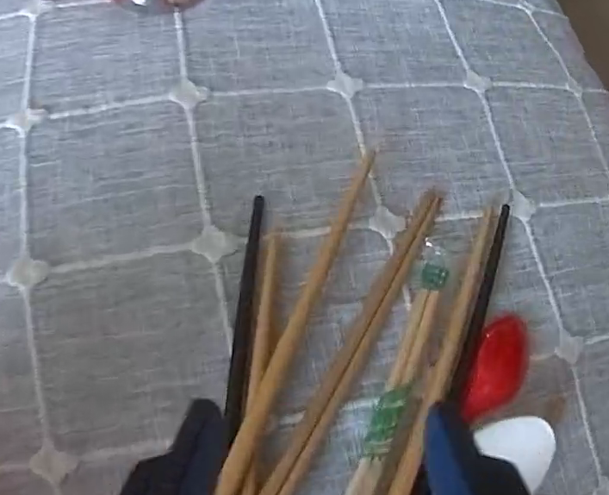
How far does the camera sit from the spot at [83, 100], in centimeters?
21.3 cm
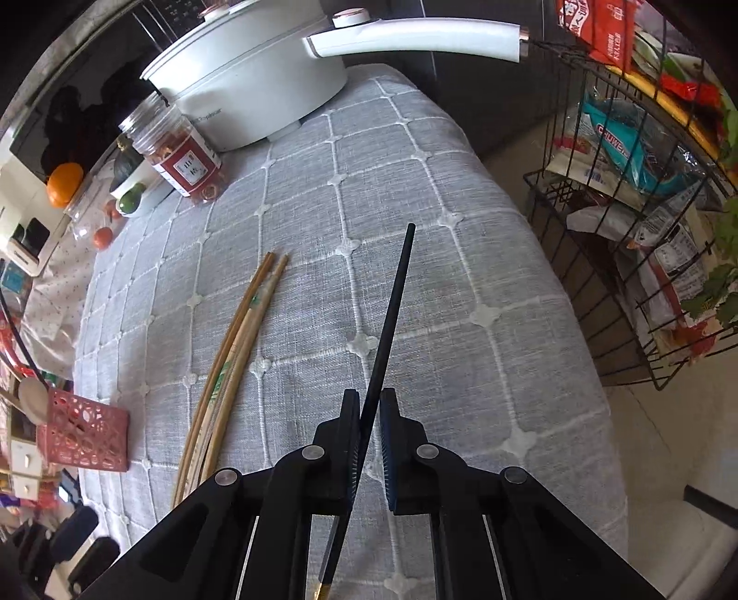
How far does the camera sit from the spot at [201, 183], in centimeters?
23.3 cm
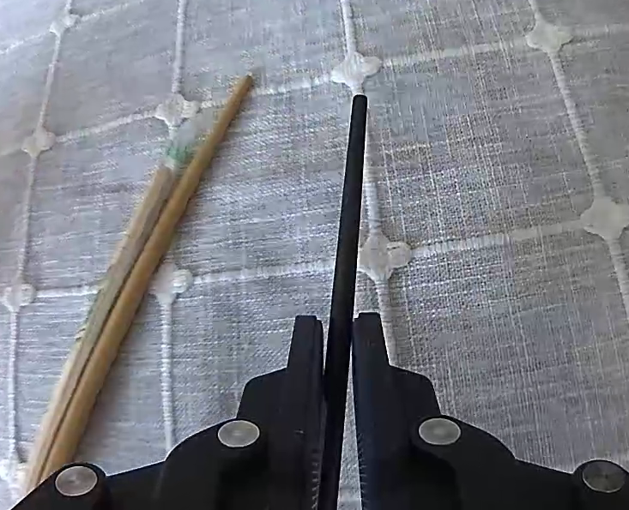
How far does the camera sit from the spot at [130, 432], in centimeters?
16.3 cm
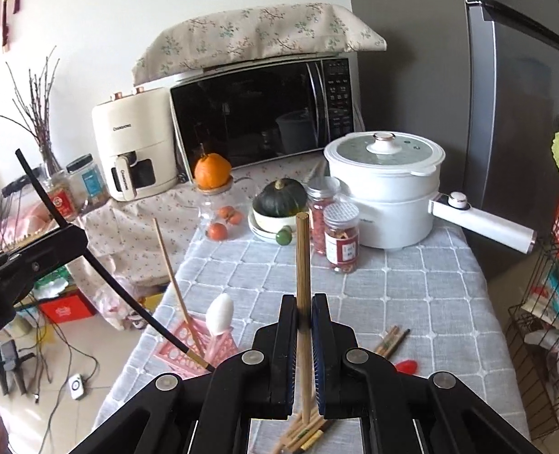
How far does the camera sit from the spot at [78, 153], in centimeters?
84.1 cm
